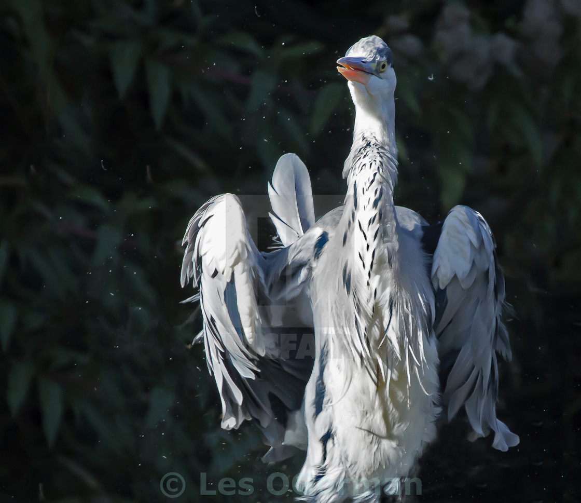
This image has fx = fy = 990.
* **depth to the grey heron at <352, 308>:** 4.6 feet.
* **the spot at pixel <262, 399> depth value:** 5.1 feet.
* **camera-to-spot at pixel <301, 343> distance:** 5.1 feet.
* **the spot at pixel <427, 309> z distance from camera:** 4.6 feet.
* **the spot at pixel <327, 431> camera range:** 4.7 feet.
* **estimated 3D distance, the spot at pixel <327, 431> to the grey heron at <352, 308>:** 0.6 feet.
